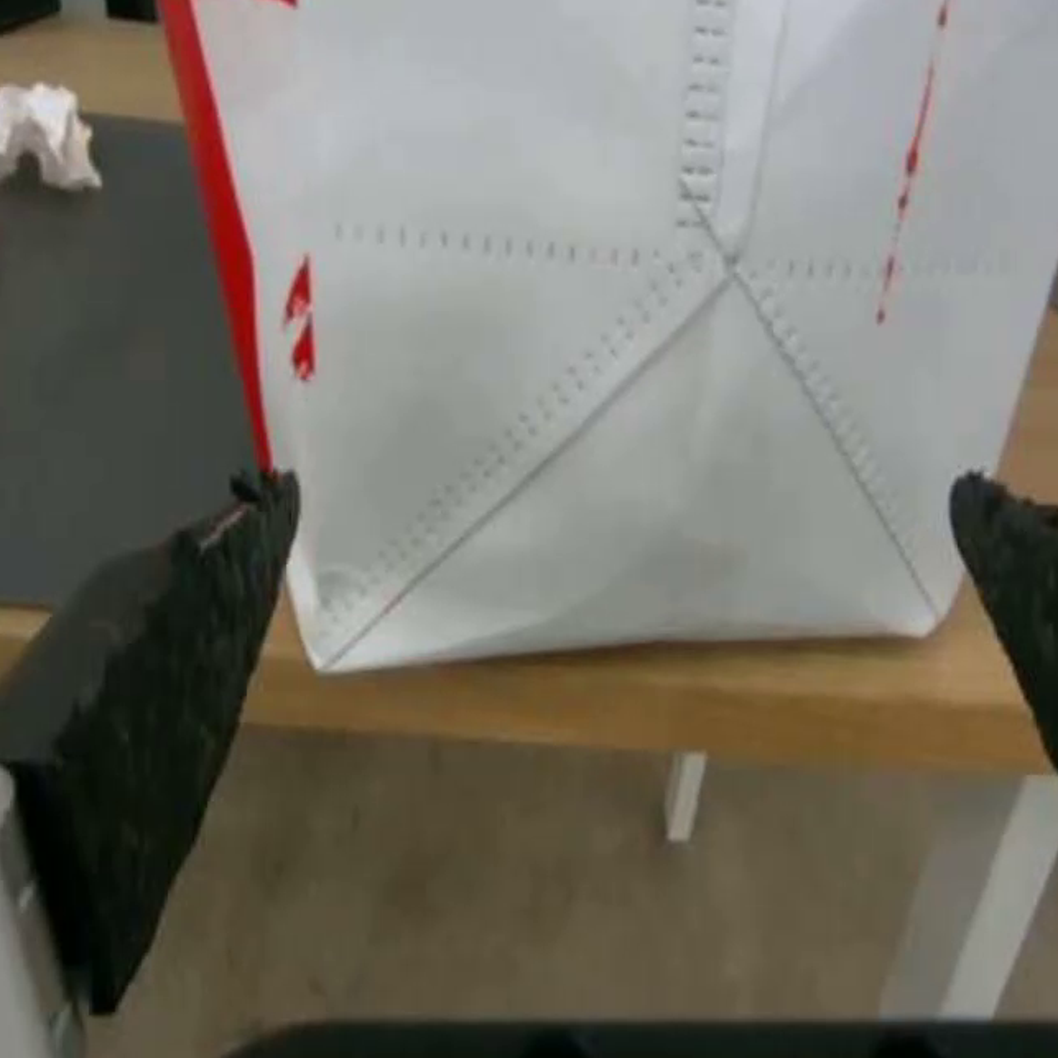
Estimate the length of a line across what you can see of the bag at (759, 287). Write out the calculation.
True span ≈ 22.6 cm
Opposite edges: (226, 287), (1047, 287)
Span in pixels = 1047 - 226 = 821 px
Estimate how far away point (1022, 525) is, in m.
0.111
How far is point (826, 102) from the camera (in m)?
0.186
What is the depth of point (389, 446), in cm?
21.1
